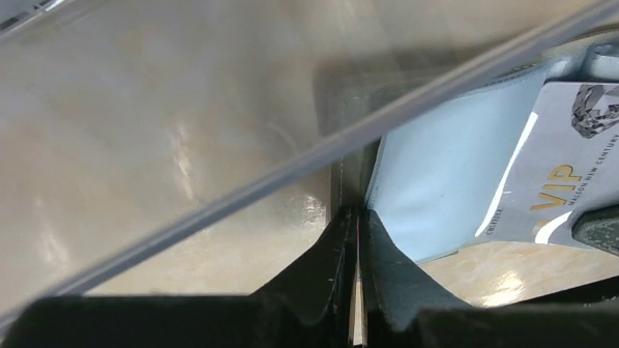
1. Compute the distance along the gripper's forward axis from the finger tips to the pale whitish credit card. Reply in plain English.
Close to 1.7 cm.
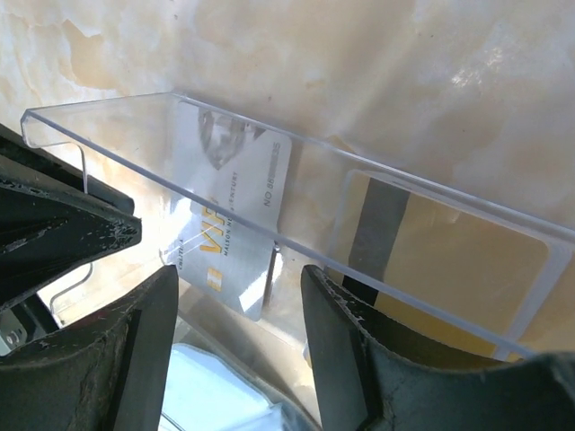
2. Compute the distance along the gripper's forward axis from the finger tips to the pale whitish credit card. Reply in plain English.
Close to 4.3 cm.
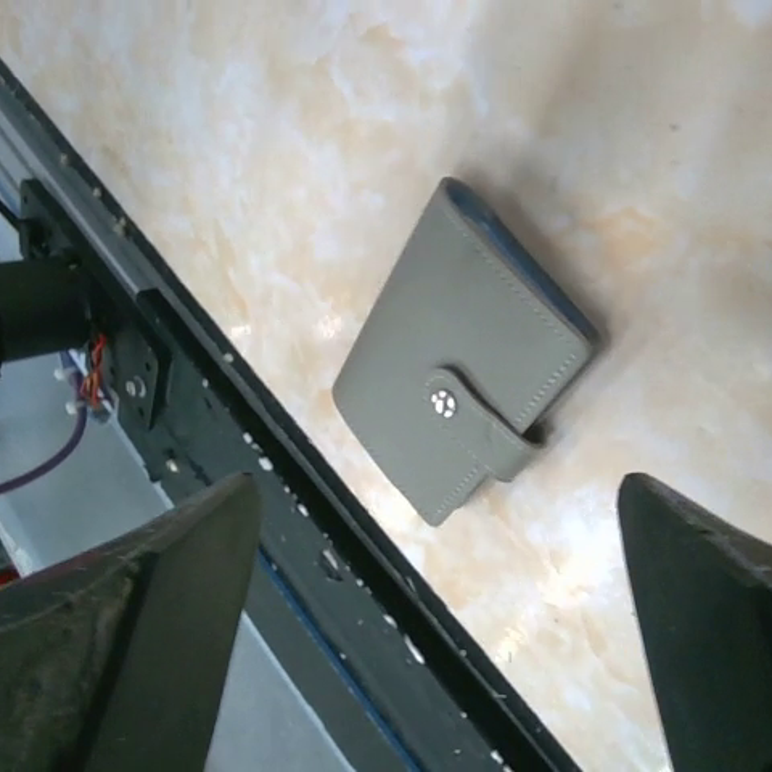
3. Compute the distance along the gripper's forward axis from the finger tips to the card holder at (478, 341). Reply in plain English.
Close to 7.7 cm.
